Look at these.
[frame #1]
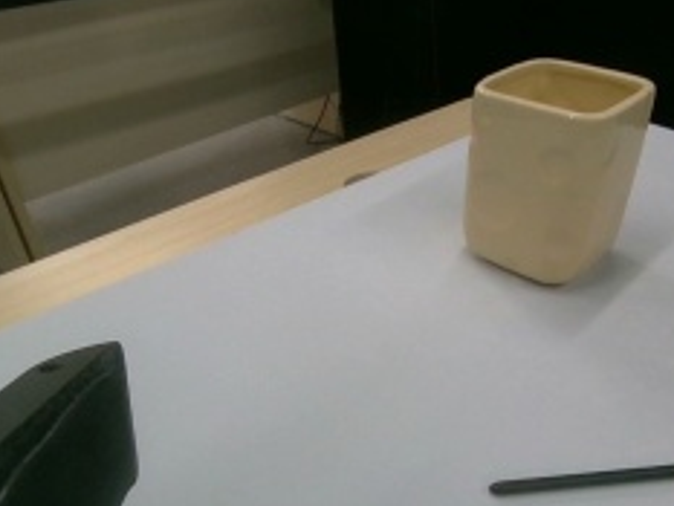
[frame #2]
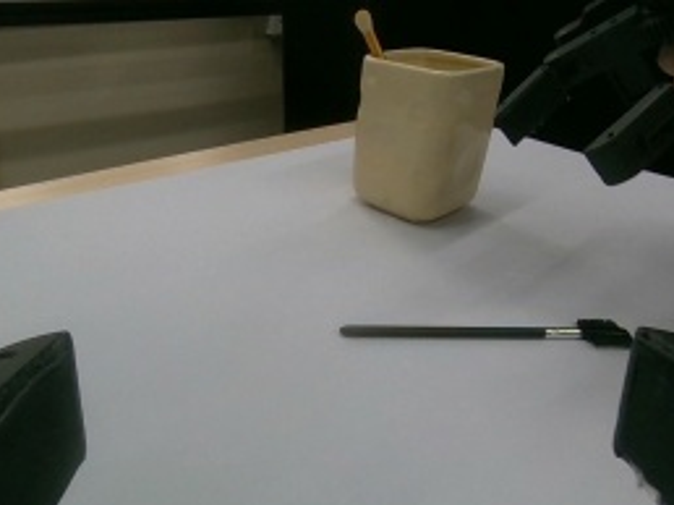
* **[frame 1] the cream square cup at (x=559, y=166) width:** 0.096 meters
